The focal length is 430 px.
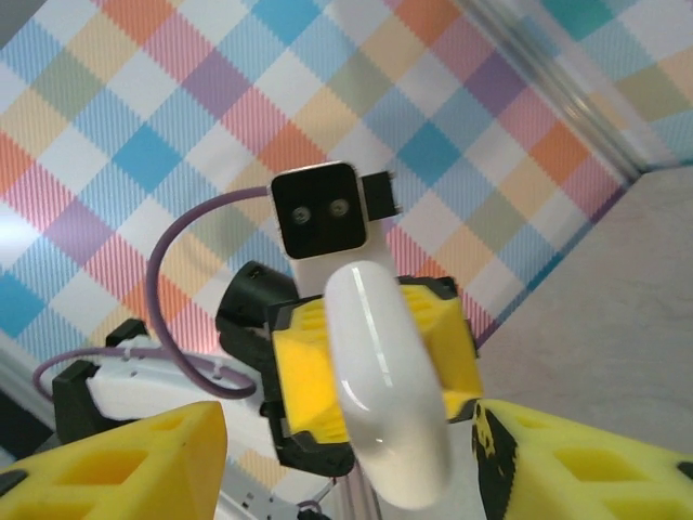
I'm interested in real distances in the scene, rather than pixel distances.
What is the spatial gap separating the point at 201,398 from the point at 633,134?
810 millimetres

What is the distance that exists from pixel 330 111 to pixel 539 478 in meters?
0.746

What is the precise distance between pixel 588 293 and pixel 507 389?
18.5 cm

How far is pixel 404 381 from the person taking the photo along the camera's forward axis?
0.090 metres

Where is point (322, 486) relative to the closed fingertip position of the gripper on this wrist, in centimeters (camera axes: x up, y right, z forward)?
(-39.0, -3.8, 70.4)

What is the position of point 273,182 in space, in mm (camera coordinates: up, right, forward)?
(35, -30, 191)

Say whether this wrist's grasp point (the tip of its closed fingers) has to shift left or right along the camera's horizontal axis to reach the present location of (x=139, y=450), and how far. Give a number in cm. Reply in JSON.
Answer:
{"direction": "left", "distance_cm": 3.5}

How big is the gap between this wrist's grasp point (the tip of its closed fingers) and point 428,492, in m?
0.024

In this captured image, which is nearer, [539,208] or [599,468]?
[599,468]

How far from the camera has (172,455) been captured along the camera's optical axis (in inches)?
2.65

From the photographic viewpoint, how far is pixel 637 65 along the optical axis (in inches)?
24.58

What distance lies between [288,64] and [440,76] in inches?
10.58

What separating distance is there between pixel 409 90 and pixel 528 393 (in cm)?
53.1

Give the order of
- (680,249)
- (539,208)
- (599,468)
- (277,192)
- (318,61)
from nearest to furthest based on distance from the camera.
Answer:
(599,468)
(277,192)
(680,249)
(318,61)
(539,208)

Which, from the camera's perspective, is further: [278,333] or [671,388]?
[671,388]

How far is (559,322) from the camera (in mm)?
620

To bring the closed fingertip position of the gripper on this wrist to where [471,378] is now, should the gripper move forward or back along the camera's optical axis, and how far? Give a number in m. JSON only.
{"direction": "forward", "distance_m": 0.037}

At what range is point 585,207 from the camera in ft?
2.625

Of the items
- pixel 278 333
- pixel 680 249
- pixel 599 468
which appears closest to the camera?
pixel 599 468

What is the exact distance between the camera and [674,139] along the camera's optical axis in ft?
2.221

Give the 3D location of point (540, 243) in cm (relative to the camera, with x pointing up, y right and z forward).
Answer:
(3.4, 37.5, 79.7)

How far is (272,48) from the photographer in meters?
0.730

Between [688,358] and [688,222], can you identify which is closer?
[688,358]

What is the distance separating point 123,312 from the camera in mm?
747

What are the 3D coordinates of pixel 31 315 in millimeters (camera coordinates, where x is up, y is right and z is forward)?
(-95, -541, 737)

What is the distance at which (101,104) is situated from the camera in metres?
0.717

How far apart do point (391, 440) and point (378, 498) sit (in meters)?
0.649
